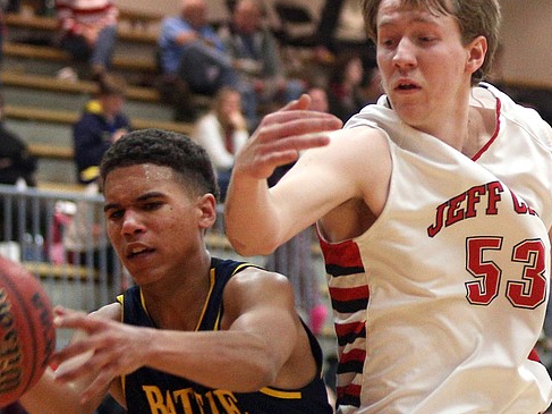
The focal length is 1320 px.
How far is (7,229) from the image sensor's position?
9506mm

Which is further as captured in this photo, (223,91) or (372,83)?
(372,83)

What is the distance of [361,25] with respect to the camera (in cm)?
1666

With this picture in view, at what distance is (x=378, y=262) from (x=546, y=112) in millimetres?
12584

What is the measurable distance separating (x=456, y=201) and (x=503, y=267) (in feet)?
0.78

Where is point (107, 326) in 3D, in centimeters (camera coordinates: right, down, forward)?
(-39, 28, 308)

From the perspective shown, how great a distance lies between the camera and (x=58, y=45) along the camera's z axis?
47.8 feet

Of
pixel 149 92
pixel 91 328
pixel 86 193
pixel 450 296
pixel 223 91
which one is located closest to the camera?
pixel 91 328

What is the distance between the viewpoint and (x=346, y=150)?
368 centimetres

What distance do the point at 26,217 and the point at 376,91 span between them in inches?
233

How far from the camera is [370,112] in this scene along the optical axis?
3.91m

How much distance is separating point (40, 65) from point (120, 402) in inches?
420

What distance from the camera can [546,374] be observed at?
3.98 metres

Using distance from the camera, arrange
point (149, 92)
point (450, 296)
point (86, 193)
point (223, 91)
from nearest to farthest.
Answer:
point (450, 296) → point (86, 193) → point (223, 91) → point (149, 92)

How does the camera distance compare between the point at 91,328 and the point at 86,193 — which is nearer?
the point at 91,328

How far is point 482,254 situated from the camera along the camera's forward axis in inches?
148

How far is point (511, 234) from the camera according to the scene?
3.80m

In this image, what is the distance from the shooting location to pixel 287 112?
10.6ft

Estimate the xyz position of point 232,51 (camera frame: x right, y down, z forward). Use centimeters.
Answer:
(-49, -176, 1499)

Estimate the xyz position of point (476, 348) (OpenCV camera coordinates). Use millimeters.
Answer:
(570, 403, 3731)

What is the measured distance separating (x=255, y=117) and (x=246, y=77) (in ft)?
2.84

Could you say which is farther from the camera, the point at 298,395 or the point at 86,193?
the point at 86,193

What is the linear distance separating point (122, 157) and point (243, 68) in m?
10.8
